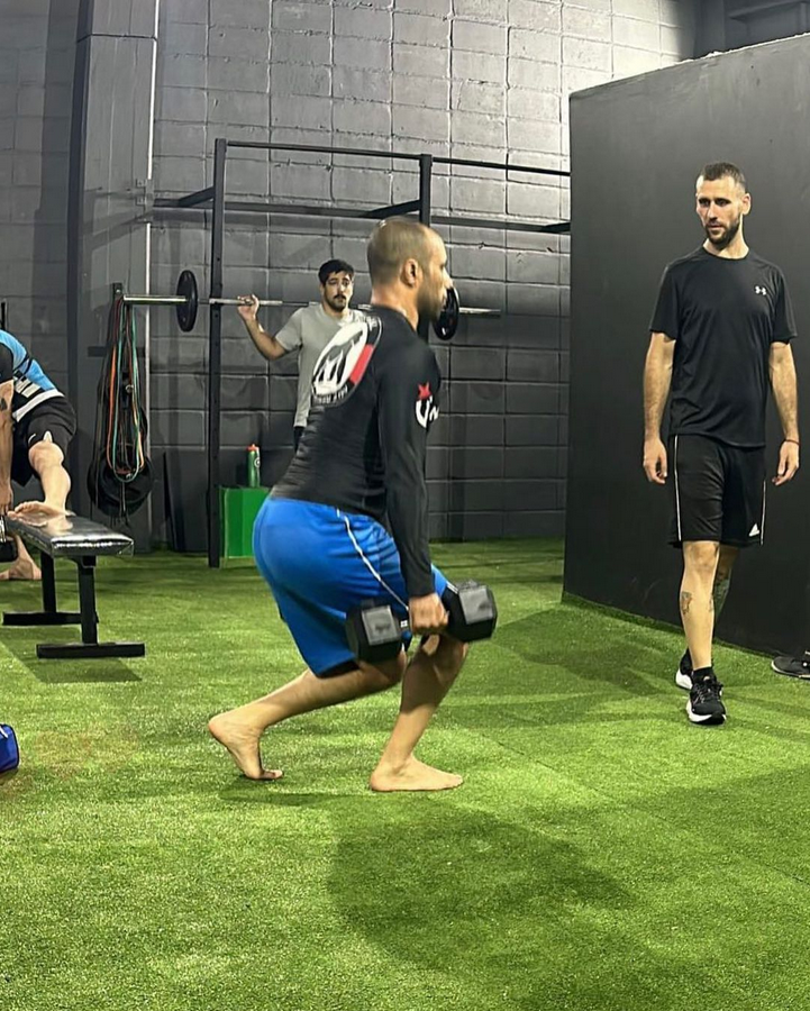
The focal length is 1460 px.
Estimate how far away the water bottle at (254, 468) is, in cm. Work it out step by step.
Edge pixels: (253, 443), (253, 488)
Actual span ≈ 25.2 cm
Span in pixels = 488 - 443 = 45 px
Distance from the camera = focal length * actual span / span in pixels = 1460 * 25.2 / 45 = 817.6 cm
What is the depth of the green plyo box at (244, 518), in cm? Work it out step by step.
Edge pixels: (244, 486), (244, 559)
Actual span ≈ 40.3 cm
Span in pixels = 559 - 486 = 73 px
Distance from the camera = focal length * actual span / span in pixels = 1460 * 40.3 / 73 = 806.0 cm
